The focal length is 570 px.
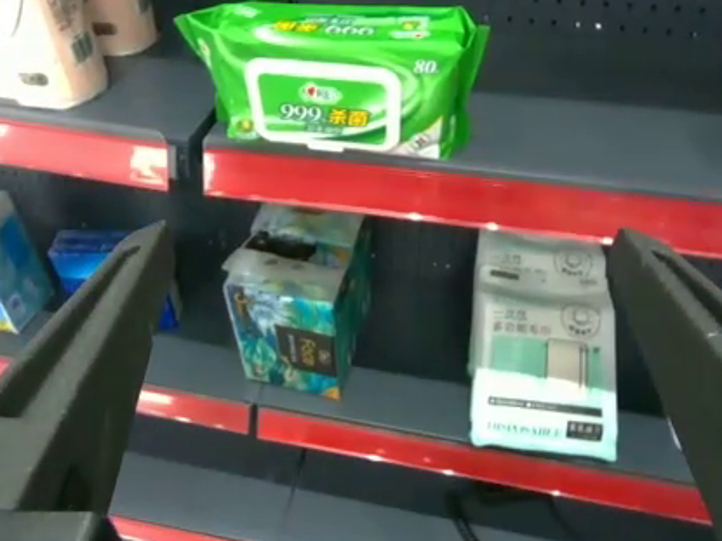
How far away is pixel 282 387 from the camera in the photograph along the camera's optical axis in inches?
29.14

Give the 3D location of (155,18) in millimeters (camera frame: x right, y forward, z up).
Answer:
(-238, 659, 293)

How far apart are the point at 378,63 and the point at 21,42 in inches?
11.58

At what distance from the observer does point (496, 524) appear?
3.191 feet

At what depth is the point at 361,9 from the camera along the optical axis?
0.427 metres

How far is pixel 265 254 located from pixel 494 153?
30.3 cm

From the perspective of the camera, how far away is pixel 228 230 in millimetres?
868

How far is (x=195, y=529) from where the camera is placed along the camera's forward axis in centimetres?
93.2

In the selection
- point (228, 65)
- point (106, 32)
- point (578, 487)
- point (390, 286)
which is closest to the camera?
point (228, 65)

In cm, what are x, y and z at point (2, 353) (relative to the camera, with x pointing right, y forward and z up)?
(-48.4, 76.3, -11.3)

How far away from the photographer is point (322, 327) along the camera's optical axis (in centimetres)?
64.0

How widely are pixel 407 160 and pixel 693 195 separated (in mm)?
212

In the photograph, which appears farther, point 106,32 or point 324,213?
point 324,213

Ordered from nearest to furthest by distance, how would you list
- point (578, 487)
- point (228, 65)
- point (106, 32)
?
point (228, 65)
point (106, 32)
point (578, 487)

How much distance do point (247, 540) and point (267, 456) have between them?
0.482ft

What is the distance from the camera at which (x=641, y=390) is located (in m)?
0.776

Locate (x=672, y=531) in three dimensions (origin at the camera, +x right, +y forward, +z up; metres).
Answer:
(0.527, 0.973, -0.442)

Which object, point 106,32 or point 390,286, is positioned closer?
point 106,32

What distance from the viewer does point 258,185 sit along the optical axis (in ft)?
1.526

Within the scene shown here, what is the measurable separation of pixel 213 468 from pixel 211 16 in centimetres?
80.5

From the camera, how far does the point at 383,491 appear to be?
99.3cm

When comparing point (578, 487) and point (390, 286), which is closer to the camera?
point (578, 487)

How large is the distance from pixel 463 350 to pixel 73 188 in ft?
2.076
